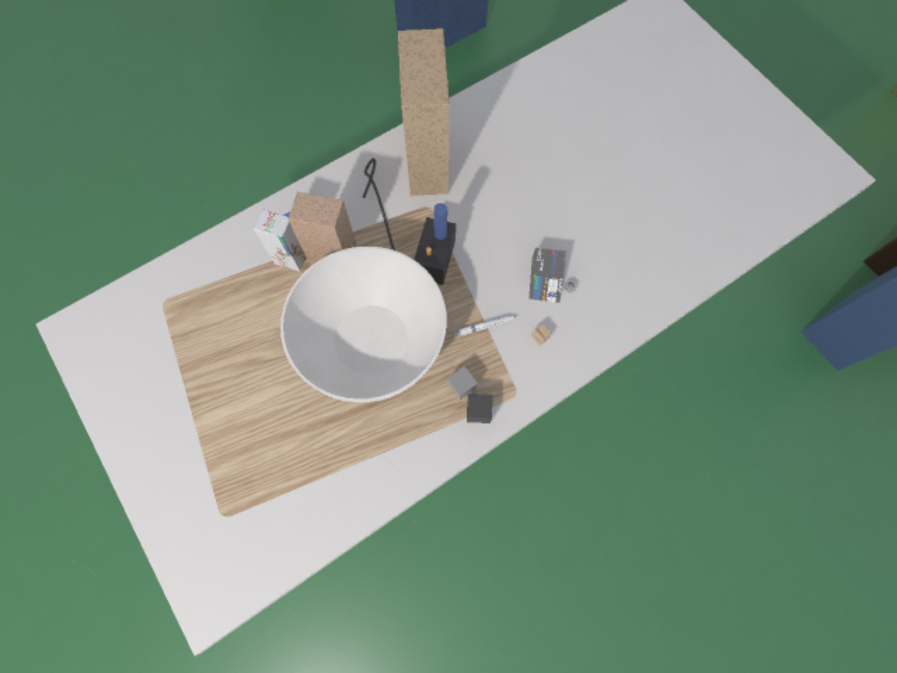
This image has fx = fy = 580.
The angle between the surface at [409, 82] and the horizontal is 0 degrees.
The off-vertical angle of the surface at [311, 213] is 90 degrees.
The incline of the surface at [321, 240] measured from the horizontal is 90 degrees.
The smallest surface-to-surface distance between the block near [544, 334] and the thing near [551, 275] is 44 mm.
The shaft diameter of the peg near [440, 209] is 19 mm.
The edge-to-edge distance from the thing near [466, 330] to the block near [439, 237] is 75 mm.
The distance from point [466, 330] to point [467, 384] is 88 mm.
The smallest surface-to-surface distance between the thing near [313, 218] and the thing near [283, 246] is 8 mm.
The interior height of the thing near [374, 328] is 77 mm.
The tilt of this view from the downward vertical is 19 degrees.
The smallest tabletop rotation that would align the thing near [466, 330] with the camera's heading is 72 degrees.
